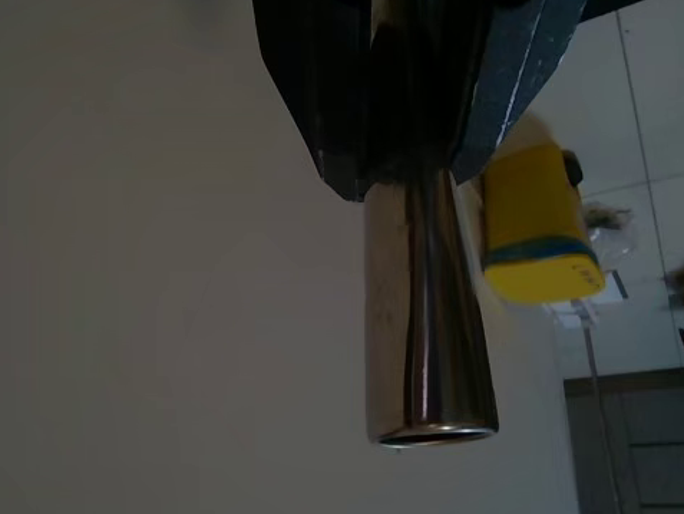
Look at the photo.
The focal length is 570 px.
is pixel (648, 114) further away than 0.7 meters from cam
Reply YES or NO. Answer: YES
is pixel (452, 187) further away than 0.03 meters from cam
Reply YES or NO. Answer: YES
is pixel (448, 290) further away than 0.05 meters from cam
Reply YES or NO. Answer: YES
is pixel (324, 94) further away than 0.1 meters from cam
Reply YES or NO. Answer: NO
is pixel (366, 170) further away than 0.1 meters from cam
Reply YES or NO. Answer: NO
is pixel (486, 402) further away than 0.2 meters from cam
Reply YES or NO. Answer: NO
